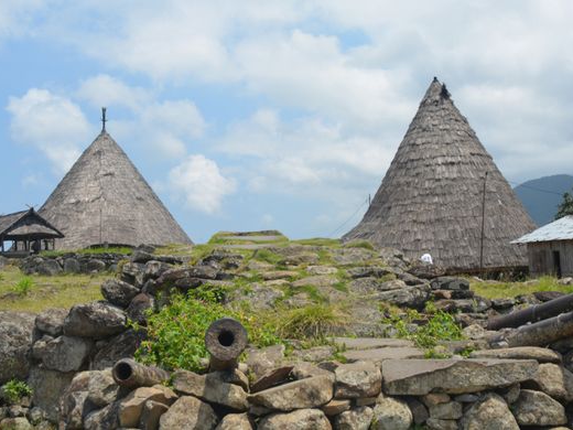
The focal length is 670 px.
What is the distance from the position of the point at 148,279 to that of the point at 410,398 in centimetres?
425

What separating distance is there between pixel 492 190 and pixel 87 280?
50.9 feet

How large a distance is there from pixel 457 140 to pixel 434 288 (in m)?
18.1

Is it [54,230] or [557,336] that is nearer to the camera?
[557,336]

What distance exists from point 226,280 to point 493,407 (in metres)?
4.35

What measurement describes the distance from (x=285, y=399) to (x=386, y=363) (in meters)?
0.99

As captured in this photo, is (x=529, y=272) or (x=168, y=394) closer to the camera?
(x=168, y=394)

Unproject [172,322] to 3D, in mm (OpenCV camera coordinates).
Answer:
(-1107, 1043, 6524)

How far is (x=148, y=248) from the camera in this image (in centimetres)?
1383

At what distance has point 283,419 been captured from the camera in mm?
4695

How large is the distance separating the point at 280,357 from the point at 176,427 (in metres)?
1.17

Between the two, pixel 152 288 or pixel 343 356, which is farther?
pixel 152 288

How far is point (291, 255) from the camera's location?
10.1m

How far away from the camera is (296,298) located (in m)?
8.15

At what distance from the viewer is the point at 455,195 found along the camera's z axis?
2429cm

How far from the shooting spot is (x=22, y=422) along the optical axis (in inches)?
302

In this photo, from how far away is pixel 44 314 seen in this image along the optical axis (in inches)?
313

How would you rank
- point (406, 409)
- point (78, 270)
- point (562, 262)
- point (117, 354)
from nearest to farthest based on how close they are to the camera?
1. point (406, 409)
2. point (117, 354)
3. point (78, 270)
4. point (562, 262)

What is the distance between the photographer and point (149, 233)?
27260 millimetres

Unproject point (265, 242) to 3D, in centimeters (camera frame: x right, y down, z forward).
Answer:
(-38, 48, 1196)

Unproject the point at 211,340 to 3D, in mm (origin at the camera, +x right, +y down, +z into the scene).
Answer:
(-541, 896, 4821)

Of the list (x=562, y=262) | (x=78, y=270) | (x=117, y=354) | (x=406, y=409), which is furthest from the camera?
(x=562, y=262)

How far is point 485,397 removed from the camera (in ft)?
16.5
